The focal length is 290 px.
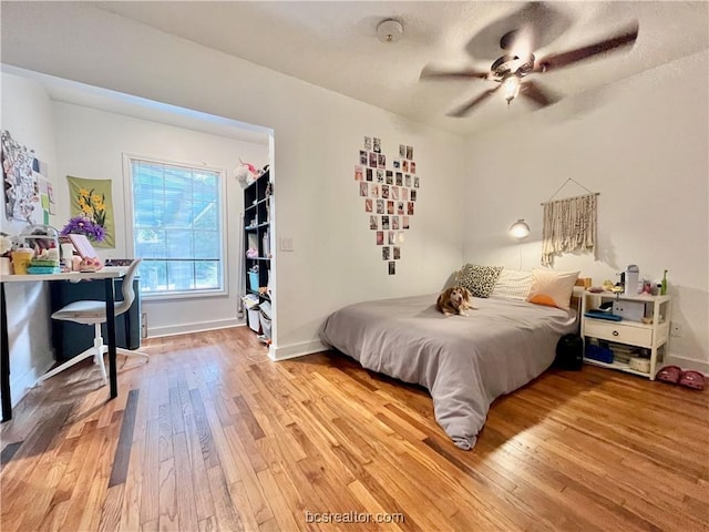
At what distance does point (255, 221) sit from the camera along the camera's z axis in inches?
139

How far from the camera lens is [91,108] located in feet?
10.2

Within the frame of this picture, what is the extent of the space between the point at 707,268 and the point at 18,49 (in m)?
4.92

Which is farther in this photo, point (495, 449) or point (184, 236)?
point (184, 236)

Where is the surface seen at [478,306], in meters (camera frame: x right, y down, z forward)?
(1.15, 0.38, 2.75)

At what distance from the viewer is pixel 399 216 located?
3.44 meters

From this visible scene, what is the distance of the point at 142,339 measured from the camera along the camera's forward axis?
3291 mm

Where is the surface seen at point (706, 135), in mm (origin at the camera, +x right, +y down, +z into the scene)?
(2716, -1005, 2277)

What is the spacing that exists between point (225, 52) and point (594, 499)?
136 inches

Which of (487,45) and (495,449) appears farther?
(487,45)

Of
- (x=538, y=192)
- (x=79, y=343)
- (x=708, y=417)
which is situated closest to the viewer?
(x=708, y=417)

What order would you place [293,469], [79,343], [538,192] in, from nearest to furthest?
[293,469]
[79,343]
[538,192]

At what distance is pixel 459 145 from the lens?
400 cm

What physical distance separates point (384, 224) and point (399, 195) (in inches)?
16.0

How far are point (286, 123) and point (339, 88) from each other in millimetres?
656

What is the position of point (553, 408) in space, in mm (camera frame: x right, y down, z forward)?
(1262, 903, 1871)

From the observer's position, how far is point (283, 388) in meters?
2.14

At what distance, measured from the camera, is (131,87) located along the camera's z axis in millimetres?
2002

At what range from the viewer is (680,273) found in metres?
2.42

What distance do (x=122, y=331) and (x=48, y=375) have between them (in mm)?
752

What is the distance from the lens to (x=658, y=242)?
8.23 ft

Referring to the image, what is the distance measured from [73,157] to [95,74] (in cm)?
169

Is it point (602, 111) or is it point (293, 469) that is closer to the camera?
point (293, 469)
